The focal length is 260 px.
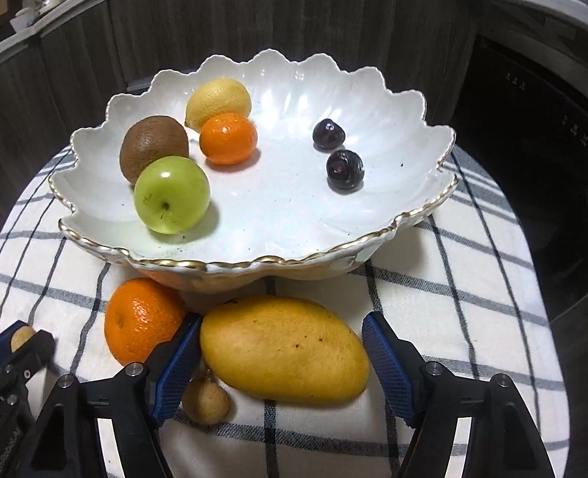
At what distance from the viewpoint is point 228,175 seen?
7.75 inches

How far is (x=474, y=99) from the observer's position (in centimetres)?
47.6

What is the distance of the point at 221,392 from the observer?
0.323 ft

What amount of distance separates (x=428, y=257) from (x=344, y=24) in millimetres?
621

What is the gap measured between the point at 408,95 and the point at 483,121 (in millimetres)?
473

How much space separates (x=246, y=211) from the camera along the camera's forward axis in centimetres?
17.5

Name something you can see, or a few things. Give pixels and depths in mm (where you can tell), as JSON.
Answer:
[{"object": "orange", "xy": [141, 319], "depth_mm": 93}, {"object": "dark appliance", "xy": [535, 144]}, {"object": "green apple", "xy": [173, 193], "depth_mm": 134}, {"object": "white scalloped bowl", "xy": [416, 123], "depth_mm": 173}, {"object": "yellow mango", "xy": [284, 348], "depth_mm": 93}]

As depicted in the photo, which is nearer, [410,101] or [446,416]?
[446,416]

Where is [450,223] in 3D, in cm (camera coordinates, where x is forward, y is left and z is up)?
(18.7, -12.8, 1.4)

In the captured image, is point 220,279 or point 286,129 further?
point 286,129

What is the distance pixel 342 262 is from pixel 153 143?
150 mm

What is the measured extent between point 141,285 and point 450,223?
21.7 centimetres

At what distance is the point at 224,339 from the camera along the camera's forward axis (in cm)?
9.4

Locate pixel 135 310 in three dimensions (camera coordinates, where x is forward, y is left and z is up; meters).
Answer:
(0.095, 0.068, -0.030)

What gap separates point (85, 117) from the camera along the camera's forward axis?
2.142 ft

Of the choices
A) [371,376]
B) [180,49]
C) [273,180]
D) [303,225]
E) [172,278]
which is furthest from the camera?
[180,49]

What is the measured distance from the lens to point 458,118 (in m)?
0.563

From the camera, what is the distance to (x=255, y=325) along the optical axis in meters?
0.097
